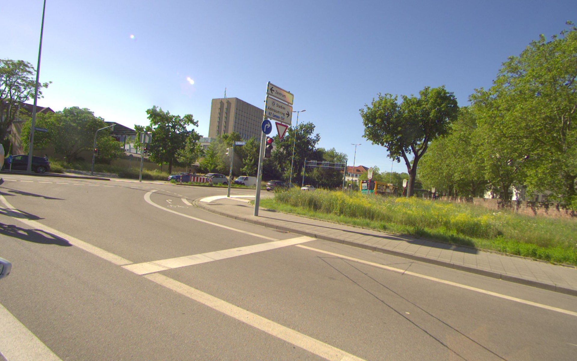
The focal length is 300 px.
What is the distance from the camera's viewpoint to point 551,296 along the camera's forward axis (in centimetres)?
616

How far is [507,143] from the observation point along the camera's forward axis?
35.8 meters

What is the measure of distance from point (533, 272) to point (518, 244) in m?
2.45

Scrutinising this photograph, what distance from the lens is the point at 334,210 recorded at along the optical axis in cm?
1440

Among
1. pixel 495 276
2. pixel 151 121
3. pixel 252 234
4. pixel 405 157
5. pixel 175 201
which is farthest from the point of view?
pixel 151 121

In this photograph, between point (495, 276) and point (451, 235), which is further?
point (451, 235)

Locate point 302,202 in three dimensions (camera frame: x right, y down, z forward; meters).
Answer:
(0.64, 0.66, 15.36)

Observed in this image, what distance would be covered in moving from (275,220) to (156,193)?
9.00m

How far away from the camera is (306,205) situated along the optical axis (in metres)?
15.2

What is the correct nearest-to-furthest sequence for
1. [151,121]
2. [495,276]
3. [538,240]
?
[495,276] < [538,240] < [151,121]

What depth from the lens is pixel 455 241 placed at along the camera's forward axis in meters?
10.4

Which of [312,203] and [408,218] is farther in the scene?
[312,203]

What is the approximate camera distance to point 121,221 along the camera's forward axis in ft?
26.9

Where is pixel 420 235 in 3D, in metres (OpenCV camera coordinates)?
(4.85, 1.65, 10.96)

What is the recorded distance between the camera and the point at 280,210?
14.3 metres

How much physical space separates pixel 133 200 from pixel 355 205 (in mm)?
10147

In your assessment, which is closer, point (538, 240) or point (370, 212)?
point (538, 240)

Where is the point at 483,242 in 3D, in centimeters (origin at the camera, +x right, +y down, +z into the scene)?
(676, 179, 1032)

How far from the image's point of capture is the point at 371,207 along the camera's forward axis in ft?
45.9

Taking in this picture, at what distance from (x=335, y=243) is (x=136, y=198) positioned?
10.3 meters

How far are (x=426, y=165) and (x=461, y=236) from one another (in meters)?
44.5

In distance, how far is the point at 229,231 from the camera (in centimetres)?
886

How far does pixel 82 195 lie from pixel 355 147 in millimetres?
66917
